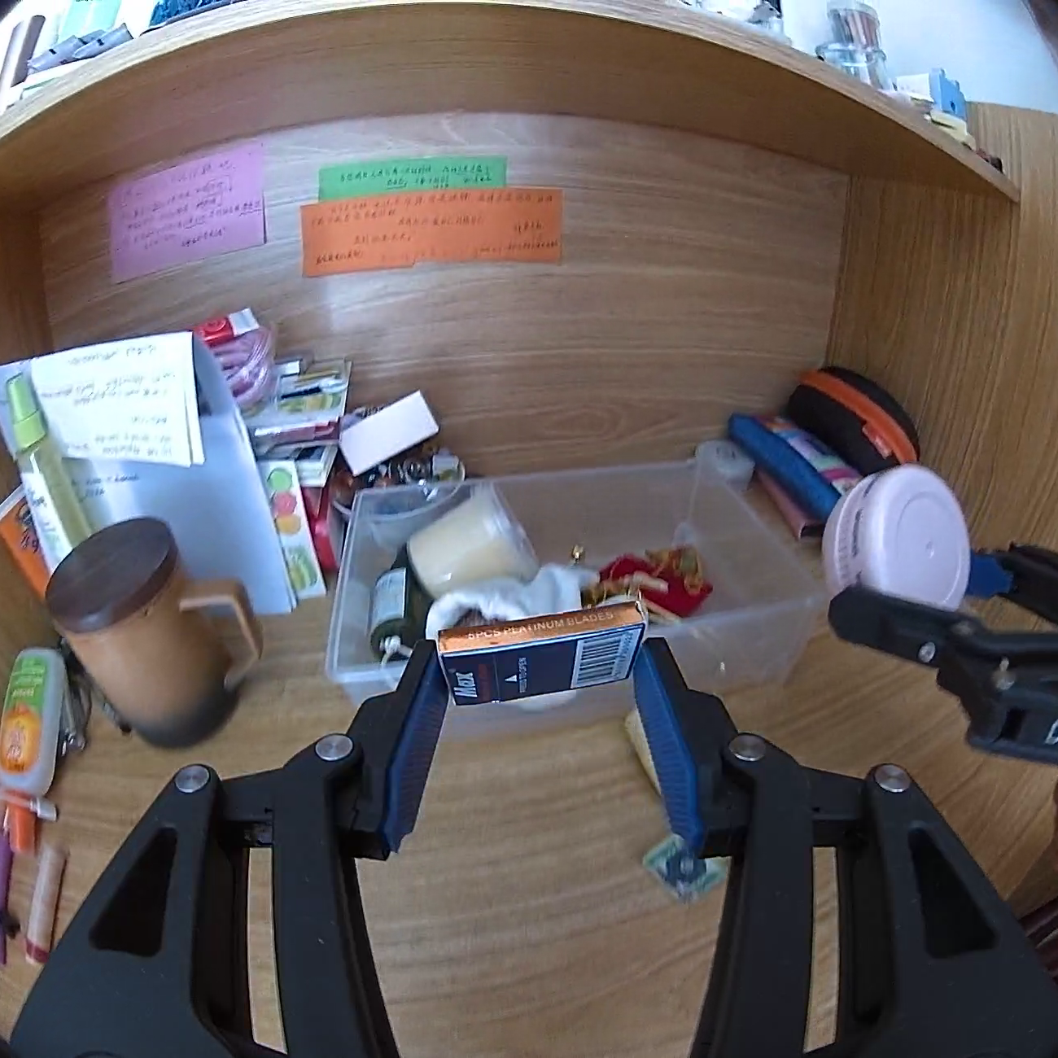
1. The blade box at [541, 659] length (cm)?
4.6 cm or so.
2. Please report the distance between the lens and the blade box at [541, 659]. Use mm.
Looks like 109 mm.
